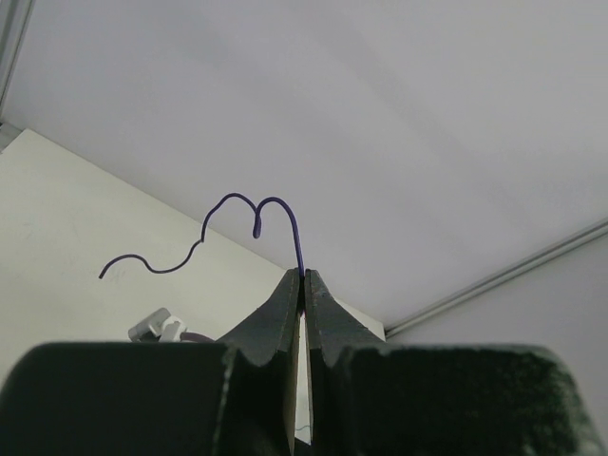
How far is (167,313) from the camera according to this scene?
34.2cm

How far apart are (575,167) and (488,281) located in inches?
15.71

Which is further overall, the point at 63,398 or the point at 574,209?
the point at 574,209

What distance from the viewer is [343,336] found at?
8.1 centimetres

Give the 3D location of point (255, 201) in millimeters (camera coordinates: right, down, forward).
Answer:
(-120, -75, 876)

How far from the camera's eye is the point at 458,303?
113.6cm

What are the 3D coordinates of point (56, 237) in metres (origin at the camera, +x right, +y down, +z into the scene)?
(-0.450, 0.006, 0.665)

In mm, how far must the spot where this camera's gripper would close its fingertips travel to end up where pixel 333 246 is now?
839

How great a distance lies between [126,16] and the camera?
59.3 cm

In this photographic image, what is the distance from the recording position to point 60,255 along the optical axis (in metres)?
0.652

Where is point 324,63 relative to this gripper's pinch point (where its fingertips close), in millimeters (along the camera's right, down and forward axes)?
(33, -314, 495)

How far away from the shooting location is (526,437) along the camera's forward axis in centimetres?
2.9

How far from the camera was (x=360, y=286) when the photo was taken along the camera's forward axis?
111.1 cm

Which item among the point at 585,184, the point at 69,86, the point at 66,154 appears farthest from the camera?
the point at 585,184

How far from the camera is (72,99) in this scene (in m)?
0.693

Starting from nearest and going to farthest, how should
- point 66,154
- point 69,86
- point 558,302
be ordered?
point 69,86, point 66,154, point 558,302

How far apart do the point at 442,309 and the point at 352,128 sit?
2.292 feet

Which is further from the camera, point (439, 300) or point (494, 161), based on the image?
point (439, 300)

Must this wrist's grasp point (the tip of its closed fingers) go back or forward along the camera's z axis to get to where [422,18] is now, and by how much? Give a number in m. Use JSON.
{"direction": "forward", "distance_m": 0.444}

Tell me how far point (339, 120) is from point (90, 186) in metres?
0.529

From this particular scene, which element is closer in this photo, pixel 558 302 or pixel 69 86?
pixel 69 86

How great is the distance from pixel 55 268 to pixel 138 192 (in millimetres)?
263

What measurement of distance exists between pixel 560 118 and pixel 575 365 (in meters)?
0.551

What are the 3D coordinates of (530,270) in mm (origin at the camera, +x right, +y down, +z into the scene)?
(619, 100, 1020)

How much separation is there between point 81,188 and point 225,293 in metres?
0.370

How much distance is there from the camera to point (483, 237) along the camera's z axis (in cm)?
95.6

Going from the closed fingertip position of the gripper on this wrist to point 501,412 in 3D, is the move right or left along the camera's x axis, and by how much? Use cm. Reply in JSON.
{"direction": "right", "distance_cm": 1.7}
